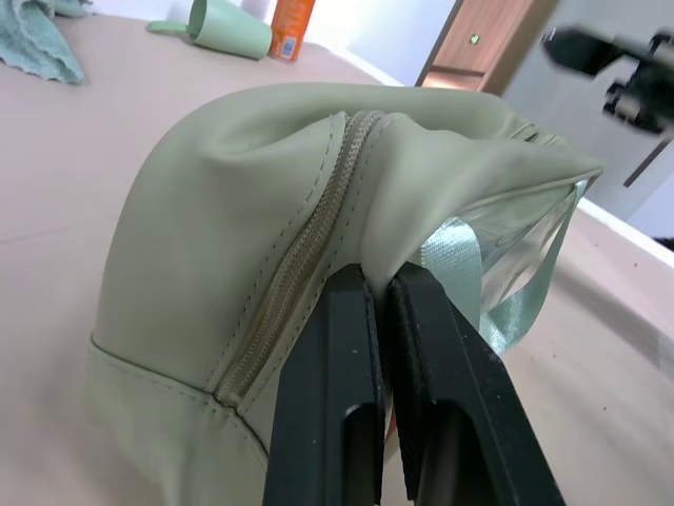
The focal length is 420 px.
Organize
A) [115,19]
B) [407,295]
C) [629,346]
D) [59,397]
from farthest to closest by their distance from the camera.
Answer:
1. [115,19]
2. [629,346]
3. [59,397]
4. [407,295]

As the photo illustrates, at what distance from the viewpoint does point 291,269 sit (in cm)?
10.3

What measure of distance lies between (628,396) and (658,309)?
0.230 meters

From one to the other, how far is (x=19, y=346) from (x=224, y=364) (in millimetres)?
128

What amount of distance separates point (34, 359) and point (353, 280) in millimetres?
166

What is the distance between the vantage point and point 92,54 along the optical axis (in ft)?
1.448

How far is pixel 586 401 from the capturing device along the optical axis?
29.9 centimetres

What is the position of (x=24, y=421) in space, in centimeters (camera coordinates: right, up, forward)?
(-11.8, -6.3, 15.4)

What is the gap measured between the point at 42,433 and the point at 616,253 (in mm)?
679

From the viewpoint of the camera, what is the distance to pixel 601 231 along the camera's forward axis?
0.657 metres

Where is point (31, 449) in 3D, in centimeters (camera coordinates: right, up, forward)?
(-11.1, -7.1, 14.8)

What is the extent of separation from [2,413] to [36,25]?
1.227ft

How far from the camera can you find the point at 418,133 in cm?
10.2

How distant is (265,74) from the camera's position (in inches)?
24.30

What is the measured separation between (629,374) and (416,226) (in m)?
0.369

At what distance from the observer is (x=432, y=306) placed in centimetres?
7.2

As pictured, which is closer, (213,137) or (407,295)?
(407,295)

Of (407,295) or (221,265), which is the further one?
(221,265)

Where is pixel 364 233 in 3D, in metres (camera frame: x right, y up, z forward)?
(0.006, 0.005, 0.094)

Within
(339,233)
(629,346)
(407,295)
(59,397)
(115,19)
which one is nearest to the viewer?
(407,295)

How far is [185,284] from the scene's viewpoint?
0.108 metres

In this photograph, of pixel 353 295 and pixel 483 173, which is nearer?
pixel 353 295

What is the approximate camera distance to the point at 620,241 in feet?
2.136
